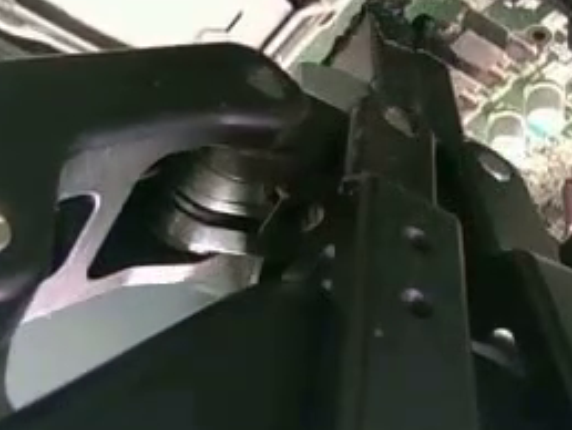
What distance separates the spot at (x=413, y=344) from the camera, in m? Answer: 0.077 meters
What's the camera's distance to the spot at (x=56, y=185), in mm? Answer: 80 millimeters
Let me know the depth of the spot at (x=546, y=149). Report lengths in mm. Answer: 204 millimeters
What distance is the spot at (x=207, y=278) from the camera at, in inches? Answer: 4.6 inches
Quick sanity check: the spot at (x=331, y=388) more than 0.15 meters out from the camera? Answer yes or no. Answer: no
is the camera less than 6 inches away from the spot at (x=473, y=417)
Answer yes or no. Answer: yes
